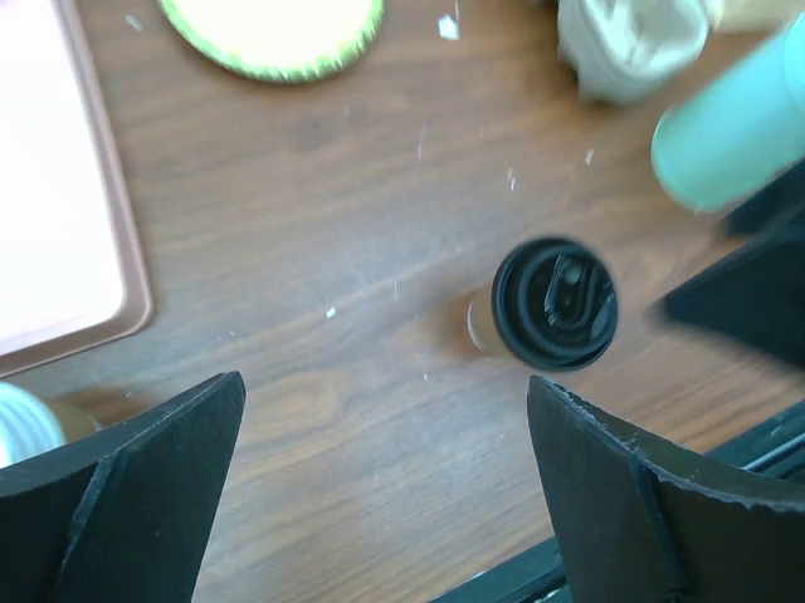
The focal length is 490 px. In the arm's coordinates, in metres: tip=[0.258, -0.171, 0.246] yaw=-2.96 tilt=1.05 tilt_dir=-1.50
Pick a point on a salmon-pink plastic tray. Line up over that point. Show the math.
Salmon-pink plastic tray: pixel (73, 283)
Spot straight below the gripper: (335, 397)
Gap right in the picture ~ -0.177 m
Gap up in the picture ~ 0.073 m
Picture right, in the arm's axes = (cos(yaw), sin(yaw)) = (cos(-2.96), sin(-2.96)) = (-0.984, -0.181)
Picture up, in the arm's axes = (-sin(yaw), cos(yaw)) = (0.181, -0.984)
Move = gap right * picture right + gap up * picture up = -0.177 * (-0.984, -0.181) + 0.073 * (0.181, -0.984) = (0.187, -0.040) m
New position = tip + move = (0.258, -0.171) + (0.187, -0.040) = (0.445, -0.211) m
Distance to move = sqrt(0.187**2 + (-0.040)**2) = 0.191 m
Lined up already (within 0.02 m)? 0.191 >= 0.02, so no
